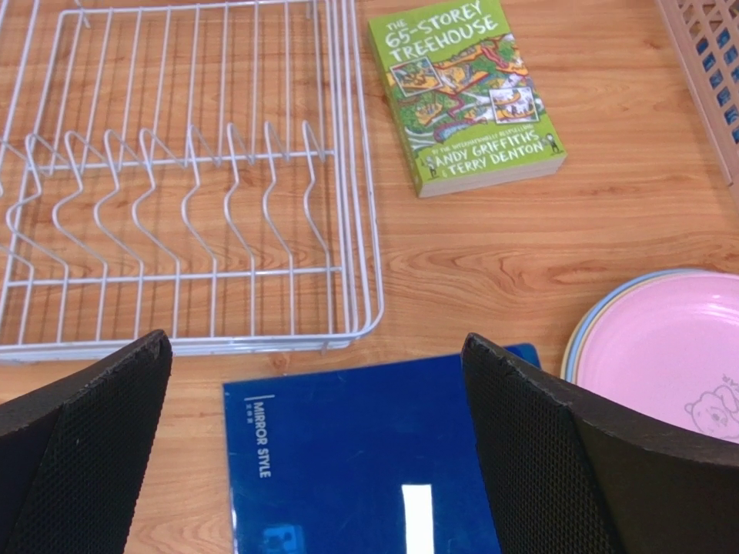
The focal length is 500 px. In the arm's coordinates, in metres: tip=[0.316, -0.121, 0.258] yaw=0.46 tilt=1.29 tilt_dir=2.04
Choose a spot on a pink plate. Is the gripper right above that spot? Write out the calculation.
Pink plate: pixel (692, 351)
Going straight down, the gripper lands at: (322, 437)
Error right in the picture ≈ 0.275 m
Error up in the picture ≈ 0.061 m
Picture right, in the arm's axes = (cos(yaw), sin(yaw)) = (cos(0.46), sin(0.46)) = (0.896, 0.444)
Picture up, in the arm's axes = (-sin(yaw), cos(yaw)) = (-0.444, 0.896)
Move = error right * picture right + error up * picture up = 0.275 * (0.896, 0.444) + 0.061 * (-0.444, 0.896) = (0.219, 0.177) m
Goal = tip + move = (0.316, -0.121) + (0.219, 0.177) = (0.535, 0.056) m
Length of the move = sqrt(0.219^2 + 0.177^2) = 0.282 m
Lined up (within 0.02 m)? 0.282 >= 0.02, so no
